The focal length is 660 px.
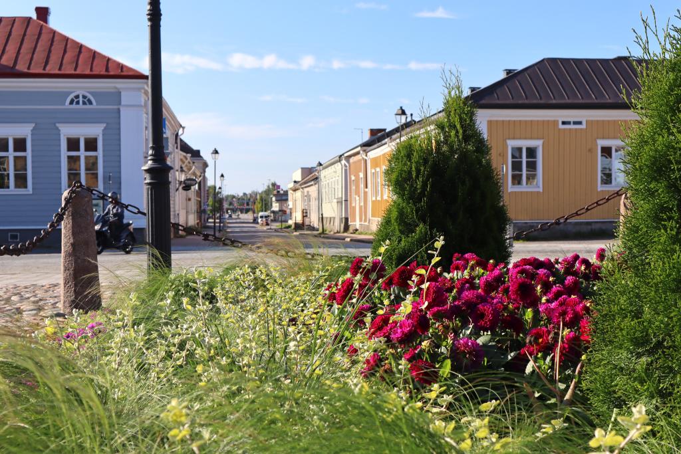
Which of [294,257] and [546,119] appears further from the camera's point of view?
[546,119]

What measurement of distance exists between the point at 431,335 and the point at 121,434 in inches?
61.0

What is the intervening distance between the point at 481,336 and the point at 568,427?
549mm

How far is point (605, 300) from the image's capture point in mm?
2539

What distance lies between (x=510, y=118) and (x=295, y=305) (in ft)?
59.2

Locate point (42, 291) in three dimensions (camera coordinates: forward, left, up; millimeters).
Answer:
(8484, 3828, -830)

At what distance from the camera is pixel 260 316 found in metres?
3.19

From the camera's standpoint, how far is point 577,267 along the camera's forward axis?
4422mm

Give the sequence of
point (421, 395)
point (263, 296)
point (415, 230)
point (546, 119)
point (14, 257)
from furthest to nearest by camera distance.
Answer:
1. point (546, 119)
2. point (14, 257)
3. point (415, 230)
4. point (263, 296)
5. point (421, 395)

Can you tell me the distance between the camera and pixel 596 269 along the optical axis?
4.12 metres

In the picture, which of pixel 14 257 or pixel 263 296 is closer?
pixel 263 296

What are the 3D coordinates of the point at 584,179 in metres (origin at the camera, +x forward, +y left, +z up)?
(21.14, -7.83, 1.51)

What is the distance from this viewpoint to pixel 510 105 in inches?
806

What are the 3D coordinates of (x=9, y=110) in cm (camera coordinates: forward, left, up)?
(2078, 1042, 367)

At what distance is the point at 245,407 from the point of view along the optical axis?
160cm

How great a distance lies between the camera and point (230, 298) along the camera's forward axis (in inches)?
162

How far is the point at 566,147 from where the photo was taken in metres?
21.1

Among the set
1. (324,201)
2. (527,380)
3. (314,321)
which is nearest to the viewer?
(527,380)

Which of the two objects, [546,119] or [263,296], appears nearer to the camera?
[263,296]

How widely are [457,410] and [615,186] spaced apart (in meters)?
20.9

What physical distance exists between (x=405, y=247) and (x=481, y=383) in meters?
2.45

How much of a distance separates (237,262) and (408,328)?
3.34 meters

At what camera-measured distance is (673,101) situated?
238 cm
